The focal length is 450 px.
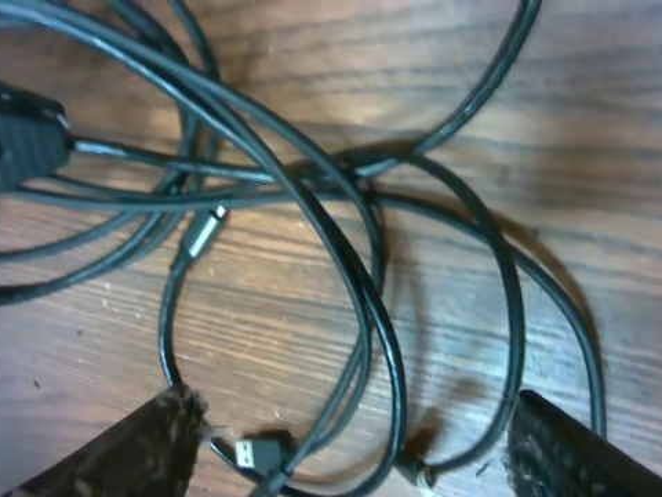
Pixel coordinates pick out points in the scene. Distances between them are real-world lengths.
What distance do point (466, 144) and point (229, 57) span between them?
0.080 metres

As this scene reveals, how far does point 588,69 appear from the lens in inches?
4.12

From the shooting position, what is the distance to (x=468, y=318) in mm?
143

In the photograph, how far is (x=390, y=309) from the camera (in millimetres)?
154

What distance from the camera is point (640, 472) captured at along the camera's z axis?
0.192 ft

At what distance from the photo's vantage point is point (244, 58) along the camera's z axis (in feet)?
0.468

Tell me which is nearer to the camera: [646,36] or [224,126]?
[646,36]

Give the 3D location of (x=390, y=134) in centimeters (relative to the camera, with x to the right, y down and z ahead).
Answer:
(1.8, -3.4, 13.2)

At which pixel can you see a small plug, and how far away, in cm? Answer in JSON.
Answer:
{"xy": [248, 453], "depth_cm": 21.1}

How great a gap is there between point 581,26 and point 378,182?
0.067m

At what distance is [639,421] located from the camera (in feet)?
0.430

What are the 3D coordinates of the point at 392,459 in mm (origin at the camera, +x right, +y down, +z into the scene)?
(23, 79, 167)

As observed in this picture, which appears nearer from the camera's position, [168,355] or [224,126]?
[224,126]

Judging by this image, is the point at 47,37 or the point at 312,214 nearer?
the point at 312,214

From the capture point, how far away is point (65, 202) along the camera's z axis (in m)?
0.170

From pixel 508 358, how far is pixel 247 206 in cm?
10.2

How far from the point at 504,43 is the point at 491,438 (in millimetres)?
128

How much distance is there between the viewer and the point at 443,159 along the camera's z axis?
0.128 m
